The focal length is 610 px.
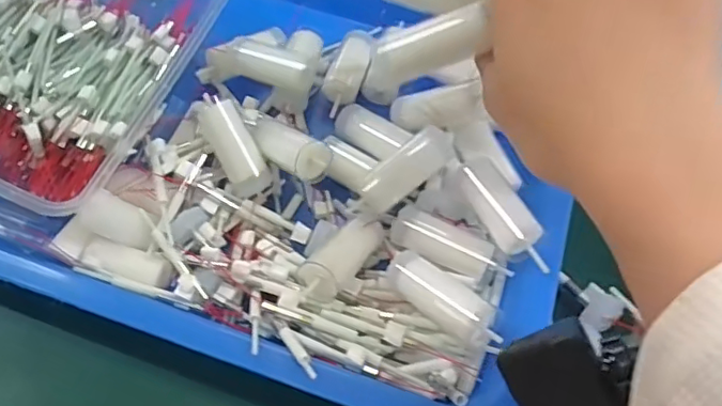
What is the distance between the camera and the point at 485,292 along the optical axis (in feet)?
0.986

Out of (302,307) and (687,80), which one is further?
(302,307)

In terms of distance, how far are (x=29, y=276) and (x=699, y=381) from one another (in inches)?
10.23

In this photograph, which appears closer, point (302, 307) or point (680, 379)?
point (680, 379)

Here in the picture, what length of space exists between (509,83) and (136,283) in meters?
0.187

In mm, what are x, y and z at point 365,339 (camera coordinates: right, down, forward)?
(1, 61, 272)

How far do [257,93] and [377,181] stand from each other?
10.5cm

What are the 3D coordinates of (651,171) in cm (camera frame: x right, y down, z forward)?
(8.1, -0.9, 17.9)

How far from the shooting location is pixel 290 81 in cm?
33.0

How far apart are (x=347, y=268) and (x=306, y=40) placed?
15.2 centimetres

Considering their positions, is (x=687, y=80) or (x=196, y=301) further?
(x=196, y=301)

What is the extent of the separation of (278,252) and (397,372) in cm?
8.3

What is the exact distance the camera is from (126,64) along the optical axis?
0.311 meters

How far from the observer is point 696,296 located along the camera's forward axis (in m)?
0.161

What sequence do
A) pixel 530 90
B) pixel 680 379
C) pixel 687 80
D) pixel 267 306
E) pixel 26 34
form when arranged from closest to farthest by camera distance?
pixel 680 379
pixel 687 80
pixel 530 90
pixel 267 306
pixel 26 34

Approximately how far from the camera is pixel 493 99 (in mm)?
233

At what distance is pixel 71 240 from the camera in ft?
0.958

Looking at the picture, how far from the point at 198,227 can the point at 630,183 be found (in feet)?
0.647

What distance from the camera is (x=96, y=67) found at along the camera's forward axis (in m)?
0.306

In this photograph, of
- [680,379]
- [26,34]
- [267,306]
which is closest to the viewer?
[680,379]

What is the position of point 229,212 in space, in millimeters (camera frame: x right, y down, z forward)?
(-68, 5, 308)

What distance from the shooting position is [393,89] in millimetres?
357

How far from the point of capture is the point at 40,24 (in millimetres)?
302
